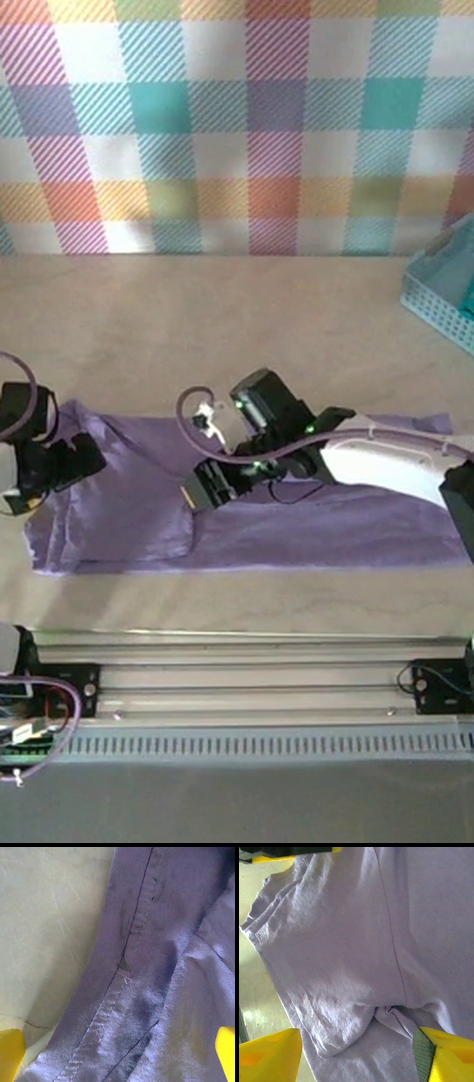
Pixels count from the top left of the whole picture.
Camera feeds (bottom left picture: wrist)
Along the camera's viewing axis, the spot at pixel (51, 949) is 8.9 centimeters out.
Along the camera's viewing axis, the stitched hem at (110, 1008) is 9.7 centimeters out.
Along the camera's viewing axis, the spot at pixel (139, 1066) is 10.3 centimeters out.
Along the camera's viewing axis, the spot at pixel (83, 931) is 9.1 centimeters out.
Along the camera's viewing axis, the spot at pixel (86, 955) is 9.3 centimeters out.
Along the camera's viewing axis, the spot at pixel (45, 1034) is 9.4 centimeters out.
